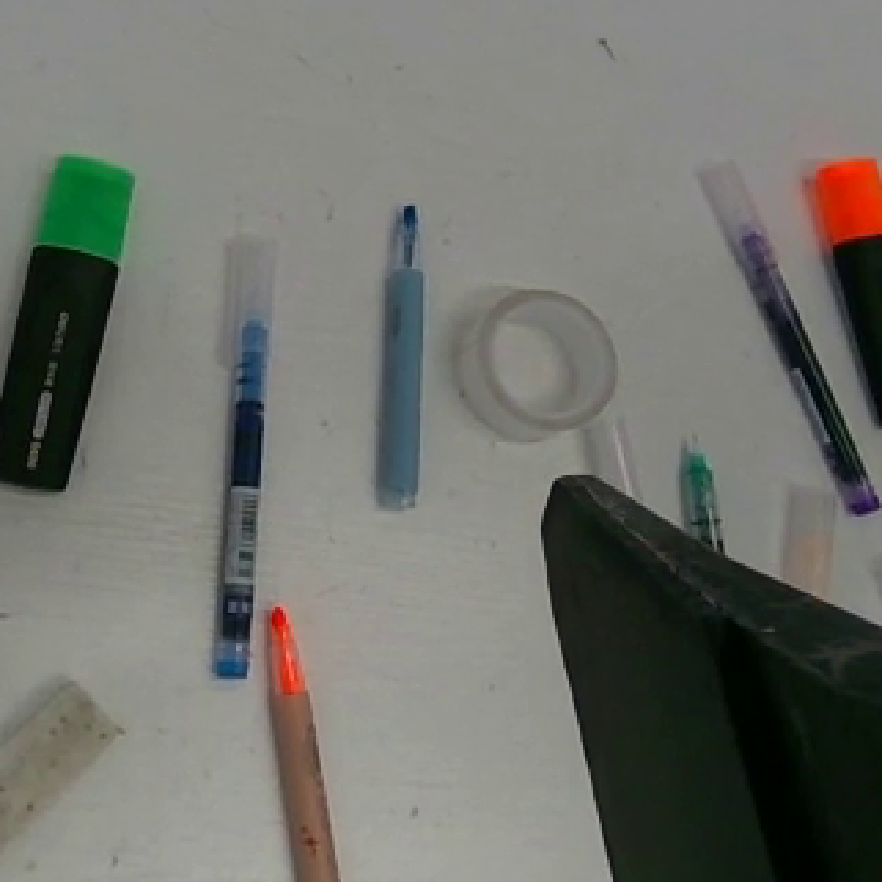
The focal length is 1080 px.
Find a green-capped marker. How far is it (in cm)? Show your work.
Pixel: (75, 256)
Opposite edges: (29, 484), (95, 161)
Size in pixels = √((95 - 29)² + (484 - 161)²) = 330 px
Actual size ≈ 10.4 cm
Distance = focal length · actual size / size in pixels = 1080 · 10.4 / 330 = 34.0 cm
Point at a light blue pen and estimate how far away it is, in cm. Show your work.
Pixel: (405, 284)
Opposite edges: (397, 509), (409, 207)
Size in pixels = √((409 - 397)² + (509 - 207)²) = 302 px
Actual size ≈ 10.6 cm
Distance = focal length · actual size / size in pixels = 1080 · 10.6 / 302 = 37.9 cm
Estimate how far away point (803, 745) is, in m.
0.074
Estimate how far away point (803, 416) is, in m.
0.401
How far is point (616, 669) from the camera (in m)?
0.118
